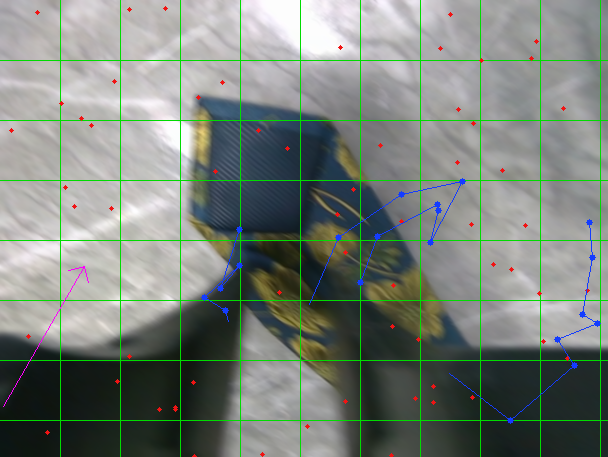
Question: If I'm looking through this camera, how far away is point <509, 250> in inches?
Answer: About 6.1 inches.

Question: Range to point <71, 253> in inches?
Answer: About 6.7 inches.

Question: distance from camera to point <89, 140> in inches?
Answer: About 5.9 inches.

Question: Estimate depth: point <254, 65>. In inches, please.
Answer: About 5.4 inches.

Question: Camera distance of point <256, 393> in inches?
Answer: About 7.6 inches.

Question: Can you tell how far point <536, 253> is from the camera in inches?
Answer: About 6.1 inches.

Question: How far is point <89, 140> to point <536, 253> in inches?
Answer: About 7.5 inches.

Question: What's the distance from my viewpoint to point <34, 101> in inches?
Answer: About 5.8 inches.

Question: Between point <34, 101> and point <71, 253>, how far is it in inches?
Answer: About 2.6 inches.

